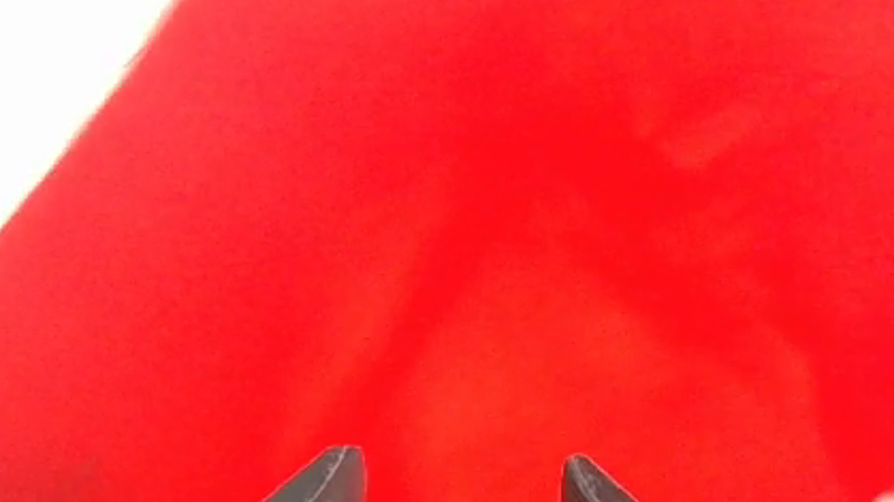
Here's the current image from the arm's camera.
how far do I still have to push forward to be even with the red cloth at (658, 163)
Still 165 millimeters.
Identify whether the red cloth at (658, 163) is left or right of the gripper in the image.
Right for the red cloth at (658, 163).
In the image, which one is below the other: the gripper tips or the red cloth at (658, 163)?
In the image, the gripper tips are below the red cloth at (658, 163).
